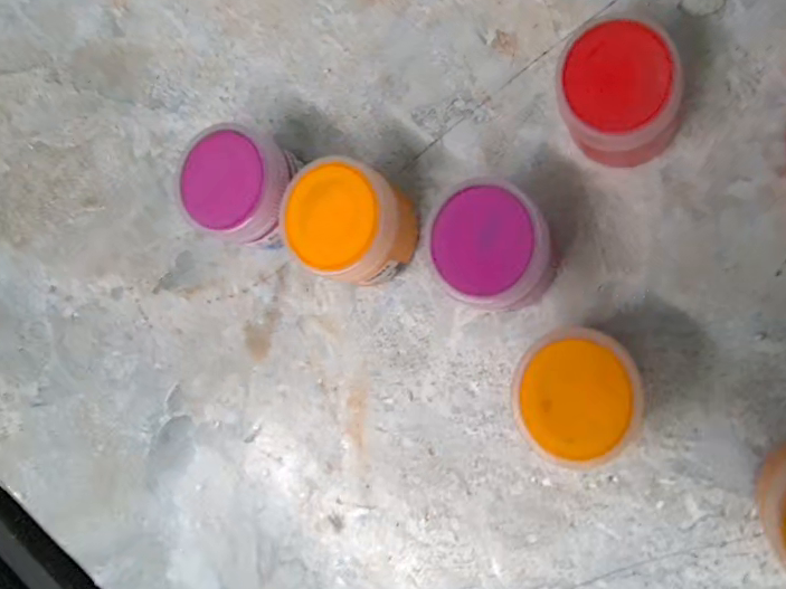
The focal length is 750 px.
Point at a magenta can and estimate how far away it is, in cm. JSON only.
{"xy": [493, 256], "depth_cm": 20.5}
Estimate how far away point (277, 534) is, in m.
0.241
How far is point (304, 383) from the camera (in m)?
0.246
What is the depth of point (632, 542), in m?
0.212
